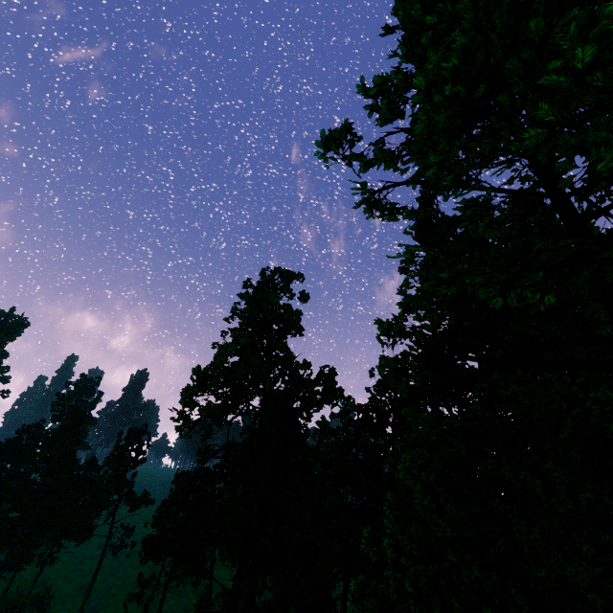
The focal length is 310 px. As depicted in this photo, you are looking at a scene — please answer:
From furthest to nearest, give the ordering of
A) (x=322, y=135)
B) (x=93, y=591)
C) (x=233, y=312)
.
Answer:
(x=93, y=591)
(x=233, y=312)
(x=322, y=135)

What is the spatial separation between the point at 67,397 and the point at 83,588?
37864mm

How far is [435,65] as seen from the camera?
22.1 feet

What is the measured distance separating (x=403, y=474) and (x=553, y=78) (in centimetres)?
1121

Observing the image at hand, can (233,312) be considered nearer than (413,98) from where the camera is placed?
No

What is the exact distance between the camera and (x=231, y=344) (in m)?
37.7

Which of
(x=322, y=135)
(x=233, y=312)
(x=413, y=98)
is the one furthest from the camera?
(x=233, y=312)

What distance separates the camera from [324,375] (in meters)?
35.7

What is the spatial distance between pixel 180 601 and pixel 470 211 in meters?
81.1

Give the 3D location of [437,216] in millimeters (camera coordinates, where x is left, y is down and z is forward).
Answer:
(-8118, -5561, 19031)

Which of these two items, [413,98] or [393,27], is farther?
[393,27]

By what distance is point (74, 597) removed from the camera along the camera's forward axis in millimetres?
57906

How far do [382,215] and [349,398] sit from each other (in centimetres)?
2355

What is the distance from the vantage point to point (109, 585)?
61.3 metres

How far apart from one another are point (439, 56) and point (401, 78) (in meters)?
9.48

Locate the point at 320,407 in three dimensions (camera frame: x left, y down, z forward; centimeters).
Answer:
(-183, 1329, 4031)

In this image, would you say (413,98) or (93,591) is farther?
(93,591)

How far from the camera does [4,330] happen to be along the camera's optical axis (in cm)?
7638

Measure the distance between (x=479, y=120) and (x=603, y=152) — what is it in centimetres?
972

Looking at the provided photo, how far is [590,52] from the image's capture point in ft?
9.88

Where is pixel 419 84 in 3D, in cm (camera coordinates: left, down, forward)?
(-252, -496, 686)

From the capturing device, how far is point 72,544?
242ft

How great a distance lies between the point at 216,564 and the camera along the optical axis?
71125 millimetres
